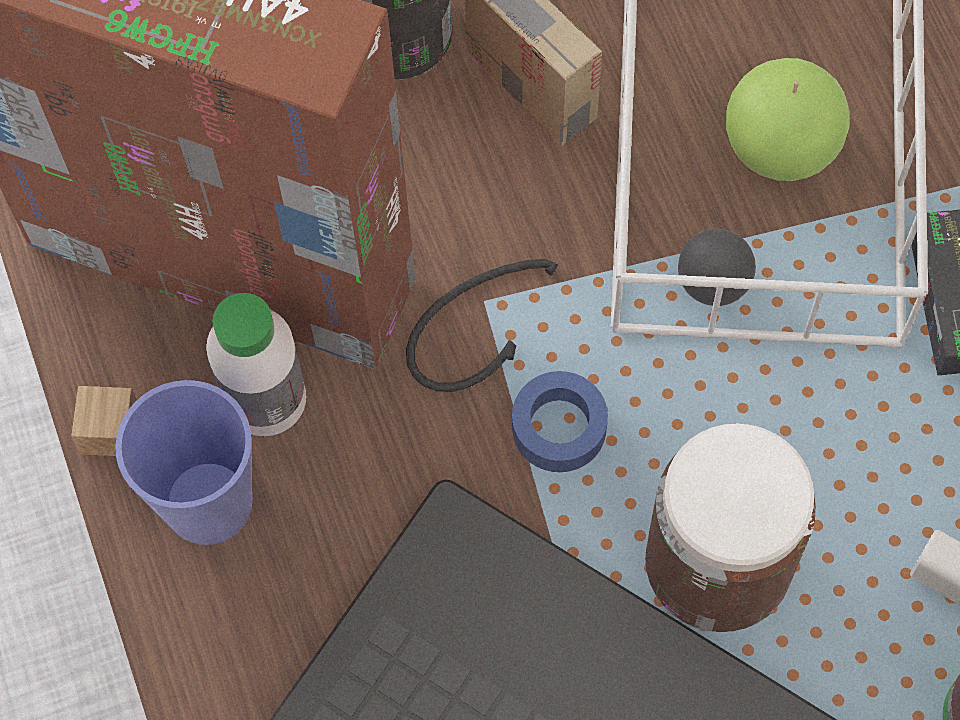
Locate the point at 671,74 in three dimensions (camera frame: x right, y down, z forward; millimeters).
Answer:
(112, -167, 1251)

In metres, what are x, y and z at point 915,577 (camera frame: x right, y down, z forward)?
(0.230, 0.115, 1.125)

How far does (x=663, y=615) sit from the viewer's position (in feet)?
3.657

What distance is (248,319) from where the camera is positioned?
42.40 inches

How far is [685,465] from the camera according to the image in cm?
103.3

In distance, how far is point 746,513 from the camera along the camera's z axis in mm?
1023

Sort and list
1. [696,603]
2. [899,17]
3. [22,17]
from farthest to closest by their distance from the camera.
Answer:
[899,17] → [696,603] → [22,17]

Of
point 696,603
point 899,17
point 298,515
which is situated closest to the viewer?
point 696,603

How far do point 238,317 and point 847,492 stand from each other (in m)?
0.341

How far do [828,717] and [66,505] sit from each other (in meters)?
1.015

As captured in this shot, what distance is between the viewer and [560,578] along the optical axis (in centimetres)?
112.3

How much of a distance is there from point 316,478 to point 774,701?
0.892 ft

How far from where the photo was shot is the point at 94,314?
1.198m

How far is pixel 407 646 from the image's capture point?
1109 mm

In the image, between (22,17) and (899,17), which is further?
(899,17)

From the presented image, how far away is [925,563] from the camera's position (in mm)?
1105

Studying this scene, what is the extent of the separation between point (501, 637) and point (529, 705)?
0.127 feet

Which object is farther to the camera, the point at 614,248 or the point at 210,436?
the point at 614,248

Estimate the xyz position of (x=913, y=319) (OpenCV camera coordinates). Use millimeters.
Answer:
(233, -22, 1146)

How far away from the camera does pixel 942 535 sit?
110.9cm

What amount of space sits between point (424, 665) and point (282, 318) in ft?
0.639

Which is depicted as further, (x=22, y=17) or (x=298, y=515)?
(x=298, y=515)

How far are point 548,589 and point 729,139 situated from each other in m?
0.278
